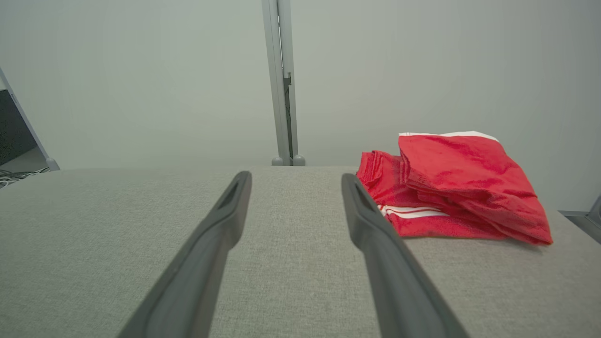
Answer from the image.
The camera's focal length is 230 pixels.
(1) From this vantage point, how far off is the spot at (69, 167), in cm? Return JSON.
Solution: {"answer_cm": 90.6}
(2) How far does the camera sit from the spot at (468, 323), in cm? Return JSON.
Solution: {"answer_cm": 18.1}
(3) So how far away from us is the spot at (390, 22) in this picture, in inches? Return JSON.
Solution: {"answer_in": 21.8}
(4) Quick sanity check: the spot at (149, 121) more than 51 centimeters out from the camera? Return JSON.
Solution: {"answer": true}
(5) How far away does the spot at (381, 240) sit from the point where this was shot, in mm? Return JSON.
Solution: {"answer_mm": 72}
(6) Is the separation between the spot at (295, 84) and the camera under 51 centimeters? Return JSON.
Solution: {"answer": false}
